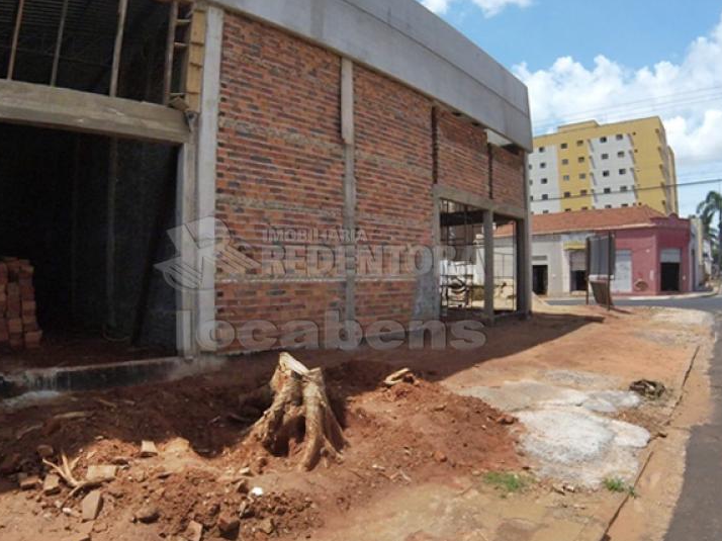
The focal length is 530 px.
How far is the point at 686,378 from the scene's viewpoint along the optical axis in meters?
8.50

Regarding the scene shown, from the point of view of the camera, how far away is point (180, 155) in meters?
6.40

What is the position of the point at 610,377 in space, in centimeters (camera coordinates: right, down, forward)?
(357, 154, 788)

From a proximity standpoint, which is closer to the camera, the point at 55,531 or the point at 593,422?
the point at 55,531

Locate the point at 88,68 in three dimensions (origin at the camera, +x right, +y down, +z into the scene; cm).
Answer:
(-462, -342, 885)

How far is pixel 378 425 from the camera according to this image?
498 centimetres

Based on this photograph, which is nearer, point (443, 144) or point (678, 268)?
point (443, 144)

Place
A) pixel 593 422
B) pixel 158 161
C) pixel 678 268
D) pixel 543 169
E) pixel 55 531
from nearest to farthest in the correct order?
pixel 55 531
pixel 593 422
pixel 158 161
pixel 678 268
pixel 543 169

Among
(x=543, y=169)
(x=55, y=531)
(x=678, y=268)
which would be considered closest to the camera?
(x=55, y=531)

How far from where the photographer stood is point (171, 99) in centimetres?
629

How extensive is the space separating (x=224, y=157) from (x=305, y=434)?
3.82 meters

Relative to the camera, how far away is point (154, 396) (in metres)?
5.12

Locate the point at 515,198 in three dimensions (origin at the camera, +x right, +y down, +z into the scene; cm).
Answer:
(414, -194, 1477)

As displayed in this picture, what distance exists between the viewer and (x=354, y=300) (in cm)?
848

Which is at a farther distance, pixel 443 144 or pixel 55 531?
pixel 443 144

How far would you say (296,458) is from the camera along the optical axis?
4185mm

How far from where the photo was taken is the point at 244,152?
688cm

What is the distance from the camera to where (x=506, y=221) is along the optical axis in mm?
15680

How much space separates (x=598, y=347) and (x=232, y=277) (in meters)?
7.22

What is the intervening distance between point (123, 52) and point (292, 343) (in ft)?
17.2

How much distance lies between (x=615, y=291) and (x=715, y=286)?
623 inches

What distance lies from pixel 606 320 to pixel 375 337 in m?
9.49

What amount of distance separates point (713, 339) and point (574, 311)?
17.3 feet
